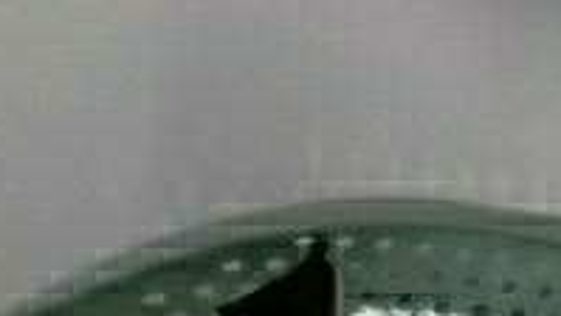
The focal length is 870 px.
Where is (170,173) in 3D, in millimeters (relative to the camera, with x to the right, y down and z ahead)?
(-26, 4, 215)

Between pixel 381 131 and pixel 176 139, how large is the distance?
5.0 centimetres

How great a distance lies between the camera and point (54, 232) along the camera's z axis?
21.4 centimetres

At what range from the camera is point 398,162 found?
215mm

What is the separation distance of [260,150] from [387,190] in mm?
33

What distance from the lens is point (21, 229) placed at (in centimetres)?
21.4

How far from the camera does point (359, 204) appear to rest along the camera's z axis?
0.21m

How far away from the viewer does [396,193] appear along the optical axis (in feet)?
0.70

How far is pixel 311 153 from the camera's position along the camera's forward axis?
21.5cm

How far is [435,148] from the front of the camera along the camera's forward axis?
0.705ft

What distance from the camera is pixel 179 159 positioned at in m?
0.21

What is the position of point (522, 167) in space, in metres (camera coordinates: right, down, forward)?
(0.061, 0.003, 0.215)

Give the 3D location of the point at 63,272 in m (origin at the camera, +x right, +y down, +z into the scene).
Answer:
(-0.051, 0.027, 0.214)

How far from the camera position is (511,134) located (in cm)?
21.5
